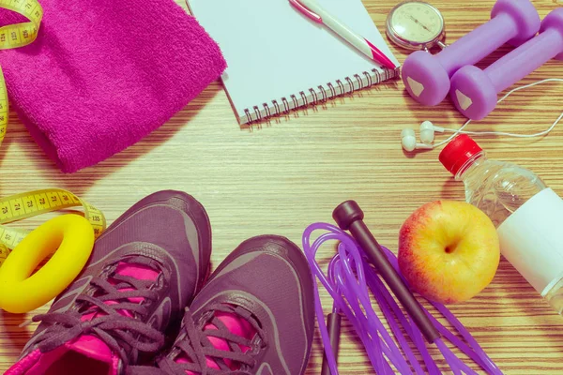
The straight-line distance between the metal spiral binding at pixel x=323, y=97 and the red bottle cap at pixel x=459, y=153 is 127 millimetres.
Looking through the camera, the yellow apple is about 558 millimetres away.
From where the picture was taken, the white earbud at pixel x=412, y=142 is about 609 millimetres away.
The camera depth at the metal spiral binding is 627 millimetres.
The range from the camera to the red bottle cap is 565 millimetres.
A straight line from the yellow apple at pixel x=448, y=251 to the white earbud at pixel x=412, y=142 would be 100 millimetres long.
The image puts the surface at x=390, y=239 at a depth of 596 millimetres.
